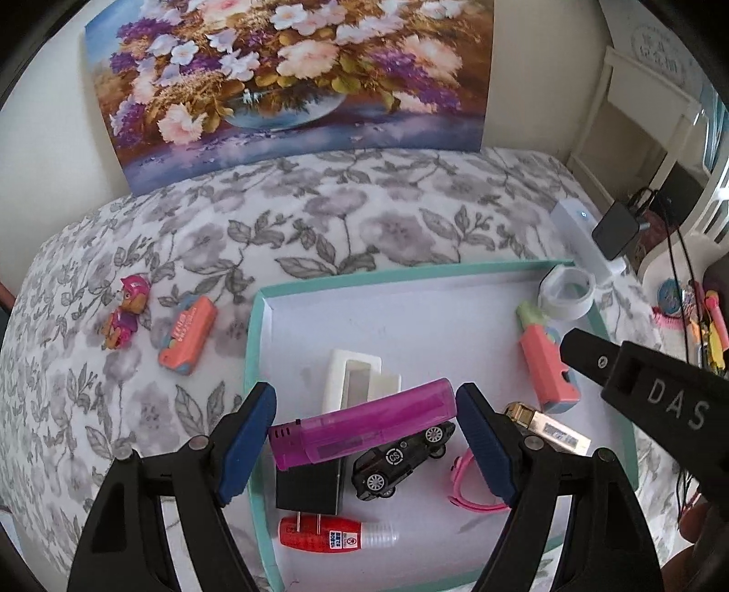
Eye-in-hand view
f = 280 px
Prompt: How much distance separates the camera from the surface at <396, 234>, in inches? Roughly is fine.
Response: Approx. 11 inches

Prompt: What's the length of the vector from the surface at <174, 416> to the surface at <245, 450>, in inches? Roughly is fine.
Response: Approx. 7 inches

Prompt: Between the surface at <266, 347> and the surface at <396, 234>, how far is it, in inches? Roughly is fine.
Response: Approx. 6 inches

Prompt: How much distance separates the camera from the surface at <245, 450>, in inches? Roughly is fine.
Response: Approx. 3 inches

Prompt: Pick the nearer of the surface at <226, 94> and the surface at <174, 416>.
Response: The surface at <174, 416>

Prompt: what depth is the surface at <306, 428> at
(Unit: inches) Roughly is fine.
Response: Approx. 4 inches

